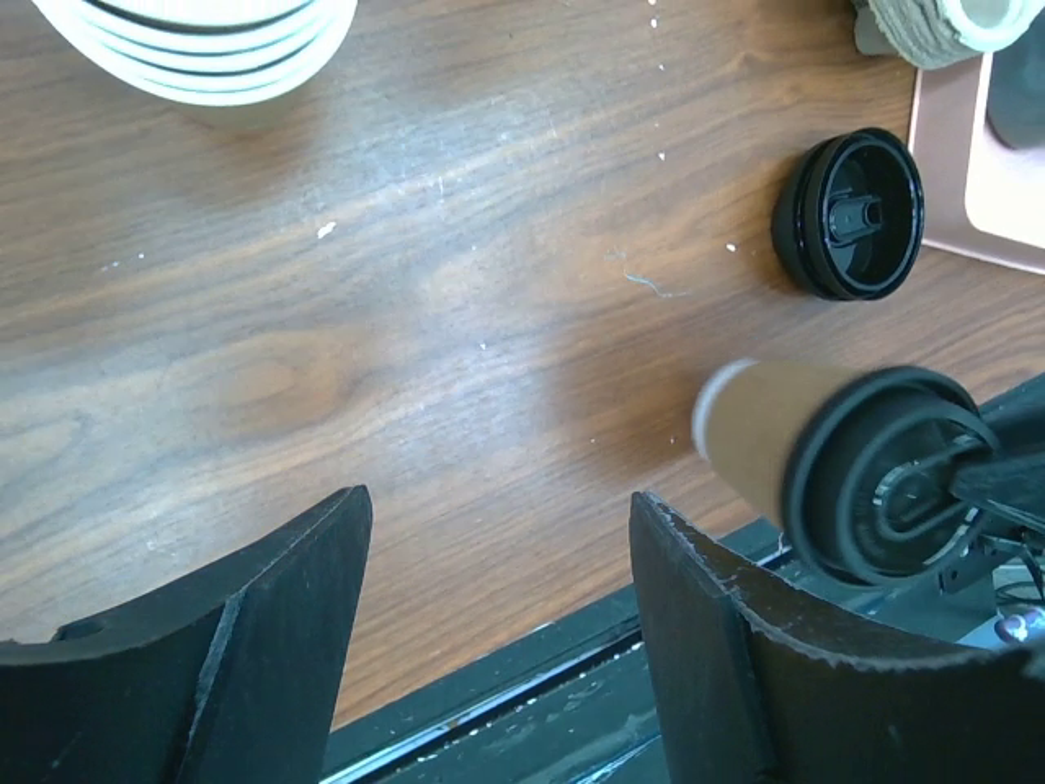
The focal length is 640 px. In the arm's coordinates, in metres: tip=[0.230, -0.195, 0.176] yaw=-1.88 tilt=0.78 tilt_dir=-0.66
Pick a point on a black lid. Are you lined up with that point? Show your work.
Black lid: at (851, 204)
Where the gripper would land if lowered straight down: (399, 410)
Offset right in the image ≈ 0.246 m
Offset up in the image ≈ 0.109 m
Image right, in the arm's axes = (cos(yaw), sin(yaw)) = (cos(-1.88), sin(-1.88)) = (-0.304, -0.953)
Image up, in the arm's axes = (-sin(yaw), cos(yaw)) = (0.953, -0.304)
Move = offset right × image right + offset up × image up = 0.246 × (-0.304, -0.953) + 0.109 × (0.953, -0.304) = (0.029, -0.268) m
Goal = tip + move = (0.230, -0.195) + (0.029, -0.268) = (0.259, -0.463) m
Length of the move = √(0.029² + (-0.268)²) = 0.270 m
Lined up (within 0.02 m)? 0.270 ≥ 0.02, so no
